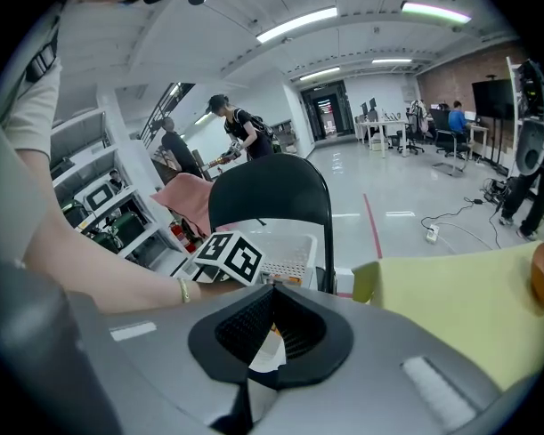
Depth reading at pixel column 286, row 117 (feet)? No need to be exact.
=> 11
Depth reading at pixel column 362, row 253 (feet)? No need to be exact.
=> 3
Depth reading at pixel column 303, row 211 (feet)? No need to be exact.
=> 1
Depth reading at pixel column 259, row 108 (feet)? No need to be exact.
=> 11
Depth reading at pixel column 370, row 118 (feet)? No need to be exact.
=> 7
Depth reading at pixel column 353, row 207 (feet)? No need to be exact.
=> 4
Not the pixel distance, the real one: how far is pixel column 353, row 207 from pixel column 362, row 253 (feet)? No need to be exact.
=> 2
